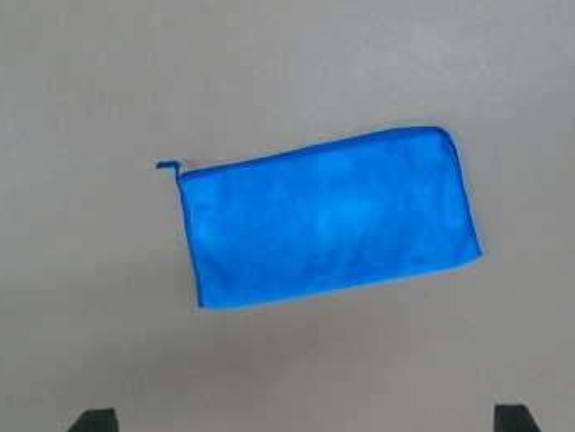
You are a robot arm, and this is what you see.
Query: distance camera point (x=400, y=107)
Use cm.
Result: 63.5 centimetres
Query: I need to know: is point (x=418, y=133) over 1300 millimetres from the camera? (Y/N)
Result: N
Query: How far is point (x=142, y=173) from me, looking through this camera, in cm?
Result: 67.3 centimetres
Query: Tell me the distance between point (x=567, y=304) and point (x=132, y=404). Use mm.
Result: 474 millimetres
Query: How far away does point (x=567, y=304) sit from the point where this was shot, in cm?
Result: 64.2 centimetres
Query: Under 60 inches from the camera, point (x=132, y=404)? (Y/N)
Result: Y
